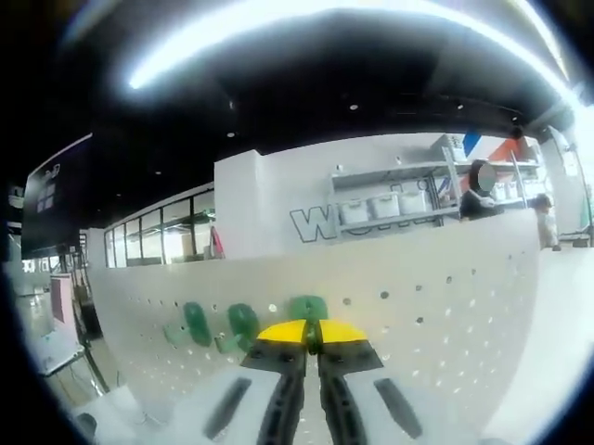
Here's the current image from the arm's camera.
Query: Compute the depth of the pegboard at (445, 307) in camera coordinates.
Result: 11.0 centimeters.
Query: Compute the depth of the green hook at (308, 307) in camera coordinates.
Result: 12.6 centimeters.
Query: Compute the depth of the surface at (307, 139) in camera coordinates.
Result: 270.5 centimeters.
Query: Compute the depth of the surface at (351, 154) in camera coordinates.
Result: 262.9 centimeters.
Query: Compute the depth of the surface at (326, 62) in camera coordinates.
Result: 142.7 centimeters.
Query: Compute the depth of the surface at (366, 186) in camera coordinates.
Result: 251.2 centimeters.
